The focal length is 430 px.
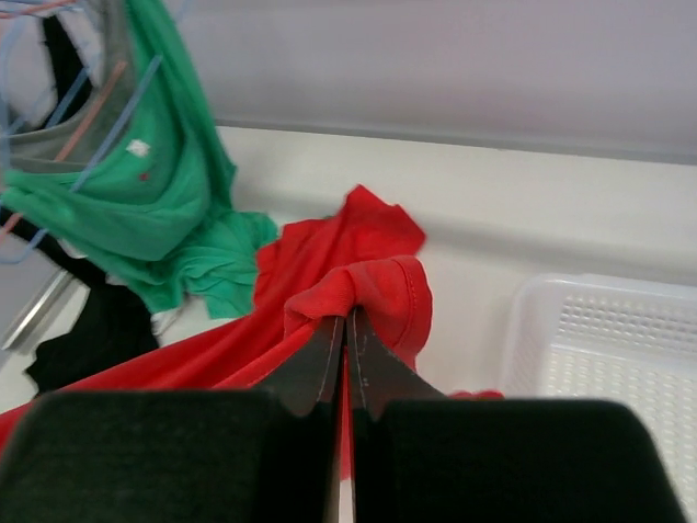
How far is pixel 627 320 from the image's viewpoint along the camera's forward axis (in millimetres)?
444

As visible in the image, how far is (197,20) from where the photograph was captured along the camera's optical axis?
72.7 cm

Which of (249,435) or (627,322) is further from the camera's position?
(627,322)

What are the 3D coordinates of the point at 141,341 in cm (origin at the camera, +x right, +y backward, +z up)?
(-32.0, -65.7, -12.4)

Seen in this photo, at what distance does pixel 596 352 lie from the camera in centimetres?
48.6

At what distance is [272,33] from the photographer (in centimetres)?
69.4

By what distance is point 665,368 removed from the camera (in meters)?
0.462

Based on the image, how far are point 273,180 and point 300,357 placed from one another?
0.736m

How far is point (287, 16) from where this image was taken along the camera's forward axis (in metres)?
0.658

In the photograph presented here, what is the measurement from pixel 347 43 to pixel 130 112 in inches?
13.24

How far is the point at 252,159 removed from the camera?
0.849 meters

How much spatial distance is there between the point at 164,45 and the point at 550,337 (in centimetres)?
55.9

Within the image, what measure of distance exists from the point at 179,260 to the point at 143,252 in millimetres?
75

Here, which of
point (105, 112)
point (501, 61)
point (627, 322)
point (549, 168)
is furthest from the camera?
point (549, 168)

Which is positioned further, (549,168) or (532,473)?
(549,168)

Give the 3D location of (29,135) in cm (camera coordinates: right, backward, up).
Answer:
(-34.0, -45.2, 13.4)

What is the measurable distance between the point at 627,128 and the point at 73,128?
28.52 inches

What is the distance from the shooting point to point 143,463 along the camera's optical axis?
1.23 inches

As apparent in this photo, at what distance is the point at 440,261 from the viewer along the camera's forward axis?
61.4cm

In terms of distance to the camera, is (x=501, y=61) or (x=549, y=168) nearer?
(x=501, y=61)

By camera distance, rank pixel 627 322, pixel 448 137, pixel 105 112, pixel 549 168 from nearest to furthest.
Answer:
pixel 627 322, pixel 105 112, pixel 549 168, pixel 448 137

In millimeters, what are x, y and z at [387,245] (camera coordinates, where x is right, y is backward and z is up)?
(56, -623, 24)

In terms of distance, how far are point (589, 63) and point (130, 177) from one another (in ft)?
1.937
